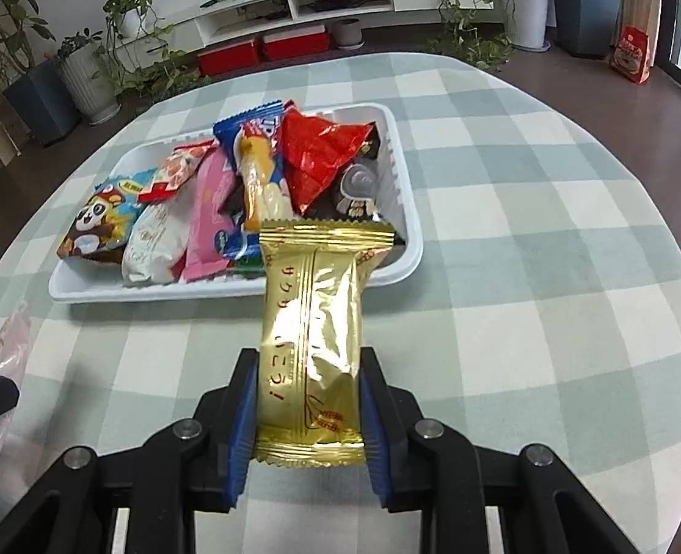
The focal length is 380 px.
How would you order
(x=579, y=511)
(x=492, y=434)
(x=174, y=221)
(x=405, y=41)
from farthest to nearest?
1. (x=405, y=41)
2. (x=174, y=221)
3. (x=492, y=434)
4. (x=579, y=511)

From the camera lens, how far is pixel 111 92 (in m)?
1.724

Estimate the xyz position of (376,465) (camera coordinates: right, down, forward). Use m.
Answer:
(0.009, 0.041, 0.075)

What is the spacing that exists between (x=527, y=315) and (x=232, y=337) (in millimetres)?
173

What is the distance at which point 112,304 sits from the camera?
0.247 meters

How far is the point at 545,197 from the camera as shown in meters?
0.247

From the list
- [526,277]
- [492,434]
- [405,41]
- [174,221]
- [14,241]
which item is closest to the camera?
[492,434]

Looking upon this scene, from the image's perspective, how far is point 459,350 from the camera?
0.191 meters

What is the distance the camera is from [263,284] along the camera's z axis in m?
0.199

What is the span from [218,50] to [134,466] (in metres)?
2.175

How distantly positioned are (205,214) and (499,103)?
306 mm

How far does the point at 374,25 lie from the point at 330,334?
2.239 metres

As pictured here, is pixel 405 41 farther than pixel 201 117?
Yes

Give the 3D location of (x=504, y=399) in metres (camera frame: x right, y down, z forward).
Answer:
(0.083, 0.062, 0.169)

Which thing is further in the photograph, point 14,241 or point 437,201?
point 14,241

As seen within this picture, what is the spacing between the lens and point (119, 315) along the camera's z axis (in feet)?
0.783

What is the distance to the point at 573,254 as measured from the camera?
21.3 cm

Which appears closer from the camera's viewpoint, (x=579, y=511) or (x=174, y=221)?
(x=579, y=511)

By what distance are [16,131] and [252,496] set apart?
10.388ft

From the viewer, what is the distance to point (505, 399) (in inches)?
6.65

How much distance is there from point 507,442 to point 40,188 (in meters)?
2.220

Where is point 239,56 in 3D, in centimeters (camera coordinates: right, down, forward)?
(-53.8, -121.8, 175.3)

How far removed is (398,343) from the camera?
0.652 feet
